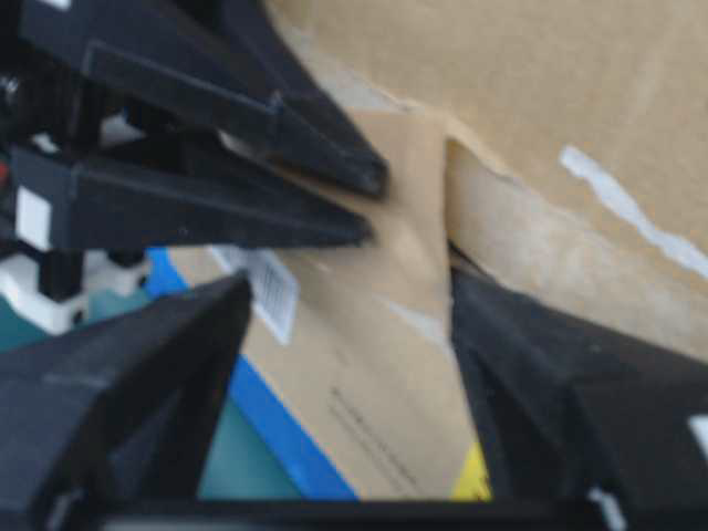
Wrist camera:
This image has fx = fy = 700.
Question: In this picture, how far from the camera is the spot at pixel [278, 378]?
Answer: 0.244 m

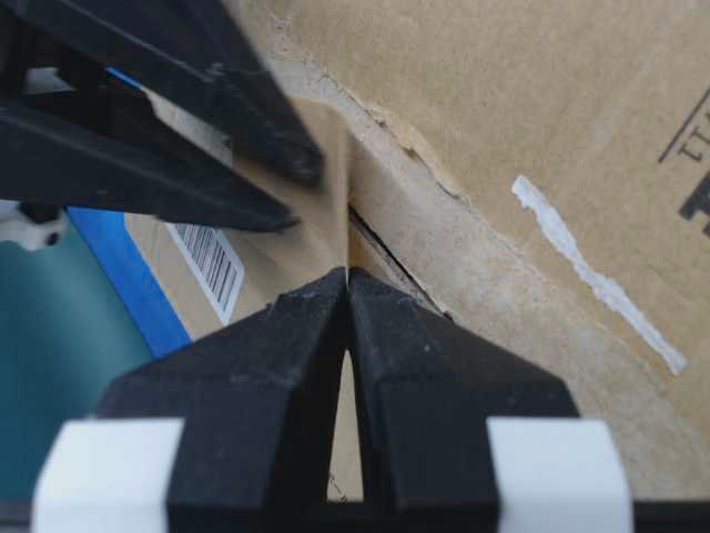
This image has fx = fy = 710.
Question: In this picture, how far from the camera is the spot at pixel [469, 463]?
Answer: 0.064 m

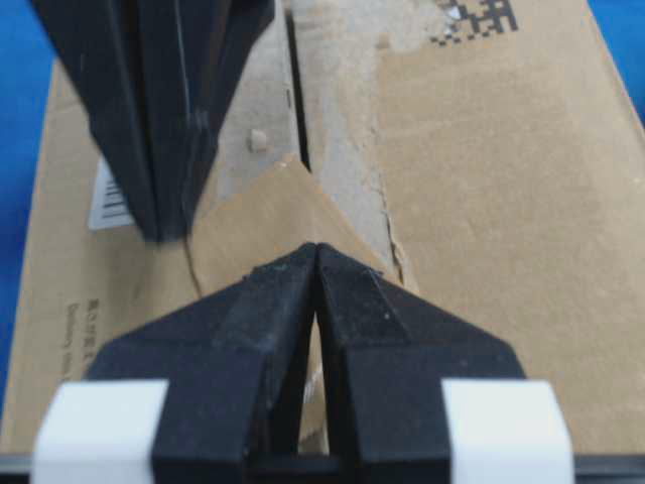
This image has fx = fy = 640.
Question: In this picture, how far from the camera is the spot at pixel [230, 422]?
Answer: 0.062 m

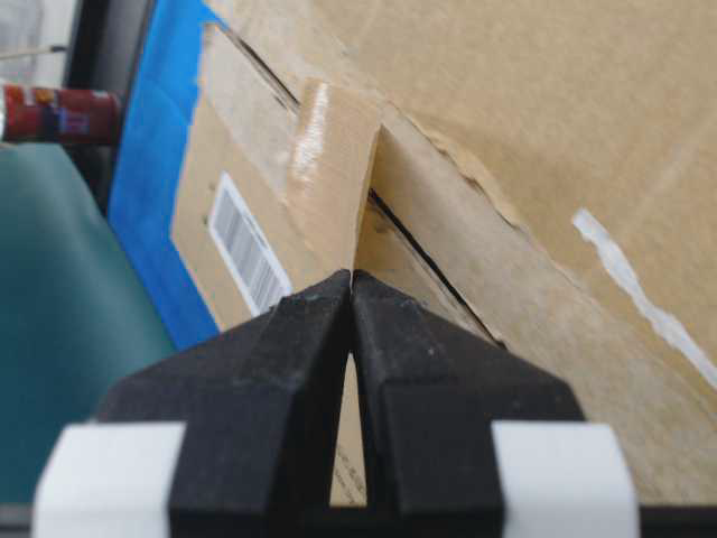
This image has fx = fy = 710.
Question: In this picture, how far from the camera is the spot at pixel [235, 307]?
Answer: 0.264 m

